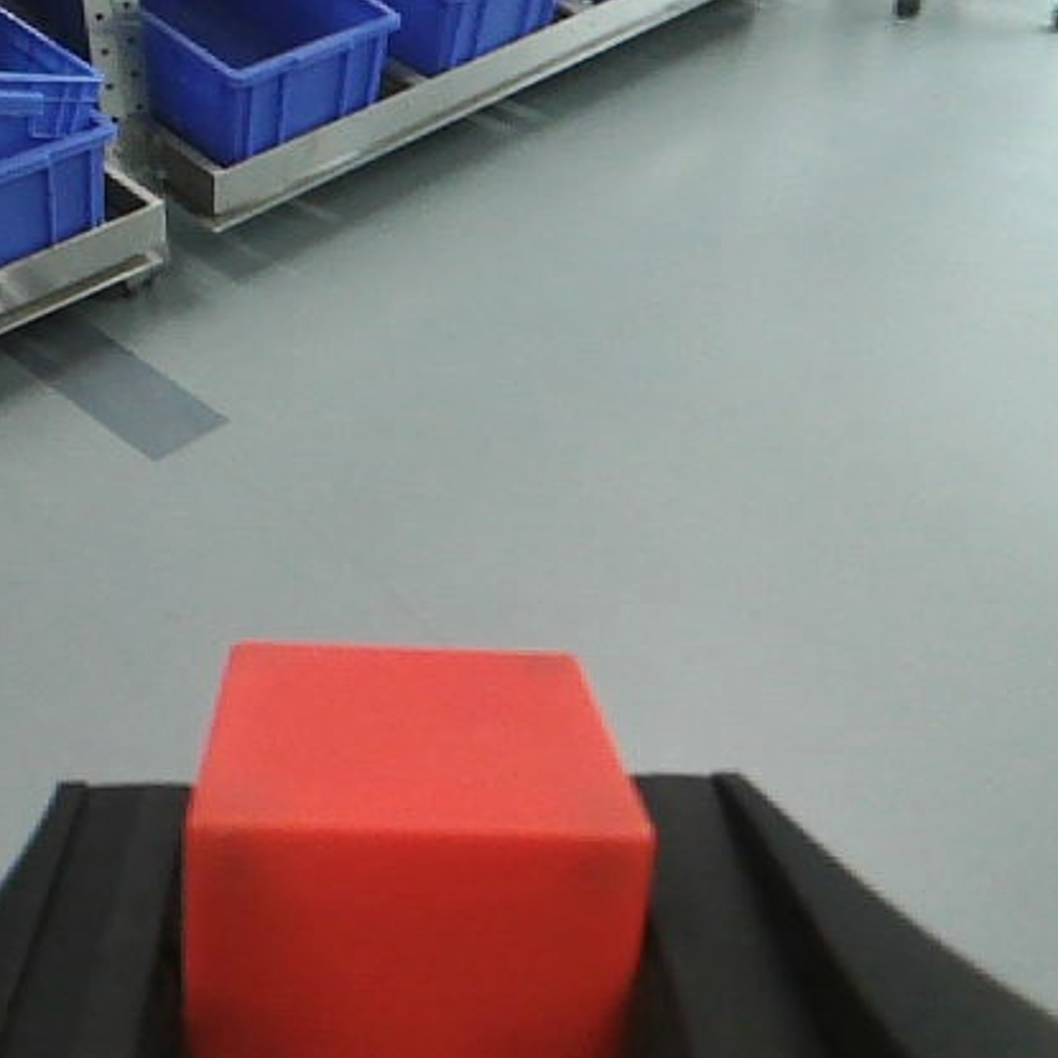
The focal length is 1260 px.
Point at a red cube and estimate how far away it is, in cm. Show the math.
Pixel: (421, 845)
Opposite edges: (187, 910), (646, 910)
Apparent size = 646 - 187 = 459 px
Actual size ≈ 3.6 cm
Depth = focal length × actual size / apparent size = 1260 × 3.6 / 459 = 9.9 cm
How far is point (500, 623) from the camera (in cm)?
149.5
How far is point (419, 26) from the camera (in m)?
2.089
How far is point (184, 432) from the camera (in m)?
1.770
